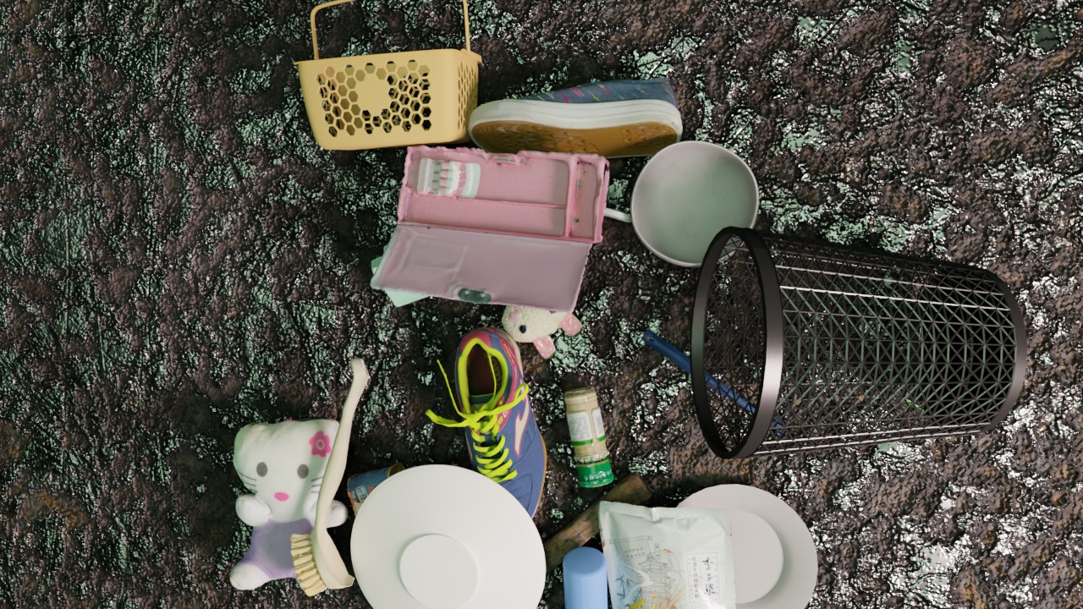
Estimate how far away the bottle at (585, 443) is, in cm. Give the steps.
Edge pixels: (578, 388), (598, 487)
True span across the view ≈ 11.4 cm
Span in the image = √((598 − 578)² + (487 − 388)²) = 101 px
Focal length ≈ 780 px
Depth = focal length × true span ÷ span in the image = 780 × 11.4 ÷ 101 = 88.0 cm
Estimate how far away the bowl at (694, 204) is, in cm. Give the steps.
Edge pixels: (631, 204), (759, 204)
True span across the view ≈ 13.9 cm
Span in the image = 759 − 631 = 128 px
Depth = focal length × true span ÷ span in the image = 780 × 13.9 ÷ 128 = 84.7 cm
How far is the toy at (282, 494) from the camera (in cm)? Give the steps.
Edge pixels: (288, 420), (288, 577)
True span across the view ≈ 18.8 cm
Span in the image = 577 − 420 = 157 px
Depth = focal length × true span ÷ span in the image = 780 × 18.8 ÷ 157 = 93.4 cm
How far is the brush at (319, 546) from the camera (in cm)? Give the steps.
Edge pixels: (352, 359), (335, 589)
True span across the view ≈ 25.8 cm
Span in the image = √((352 − 335)² + (589 − 359)²) = 231 px
Depth = focal length × true span ÷ span in the image = 780 × 25.8 ÷ 231 = 87.1 cm
